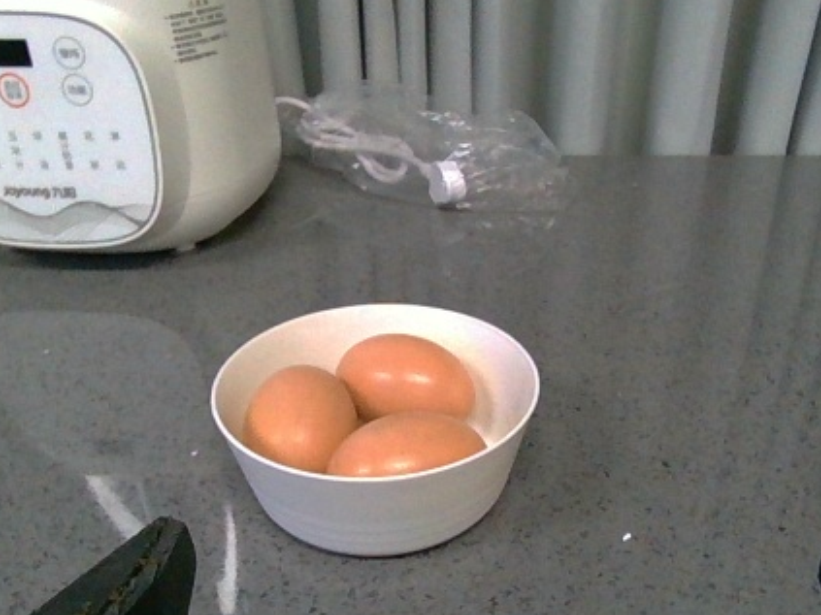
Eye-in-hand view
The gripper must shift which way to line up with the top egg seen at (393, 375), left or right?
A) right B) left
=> B
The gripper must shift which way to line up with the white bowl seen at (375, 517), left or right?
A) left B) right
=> A
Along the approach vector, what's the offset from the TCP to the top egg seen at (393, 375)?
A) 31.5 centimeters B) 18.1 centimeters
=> B
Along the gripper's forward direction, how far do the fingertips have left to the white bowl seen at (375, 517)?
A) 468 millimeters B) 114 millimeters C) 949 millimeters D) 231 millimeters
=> B
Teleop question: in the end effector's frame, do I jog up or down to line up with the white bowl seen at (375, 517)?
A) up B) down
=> B
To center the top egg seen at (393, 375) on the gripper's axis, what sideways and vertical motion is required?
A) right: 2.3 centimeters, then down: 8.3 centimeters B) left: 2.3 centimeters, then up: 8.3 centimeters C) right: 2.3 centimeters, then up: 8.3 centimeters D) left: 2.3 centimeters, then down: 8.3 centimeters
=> D
